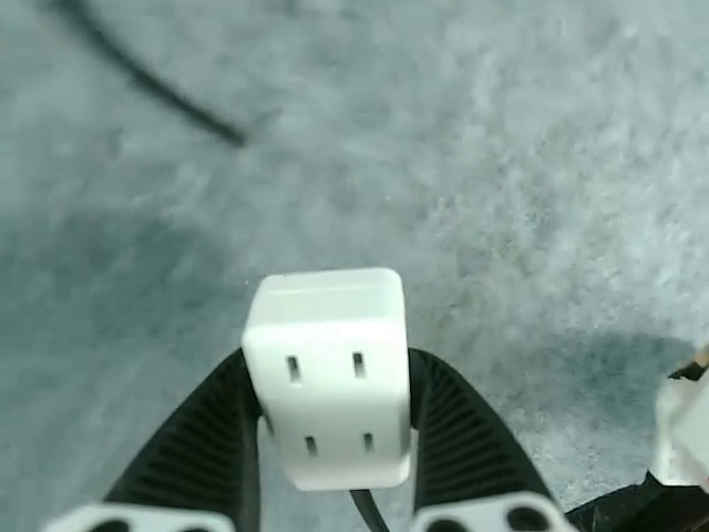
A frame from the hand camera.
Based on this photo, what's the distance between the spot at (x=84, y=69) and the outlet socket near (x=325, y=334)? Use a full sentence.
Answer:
The straight-line distance between the spot at (x=84, y=69) and the outlet socket near (x=325, y=334) is 8.8 cm.
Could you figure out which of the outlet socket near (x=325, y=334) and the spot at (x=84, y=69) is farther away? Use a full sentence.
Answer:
For the outlet socket near (x=325, y=334) versus the spot at (x=84, y=69), the deeper object is the spot at (x=84, y=69).
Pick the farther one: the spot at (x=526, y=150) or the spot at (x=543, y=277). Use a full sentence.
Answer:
In terms of distance to the camera, between the spot at (x=526, y=150) and the spot at (x=543, y=277) the larger belongs to the spot at (x=543, y=277).
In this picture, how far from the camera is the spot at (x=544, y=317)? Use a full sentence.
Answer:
The range from the camera to the spot at (x=544, y=317) is 18.8 cm.
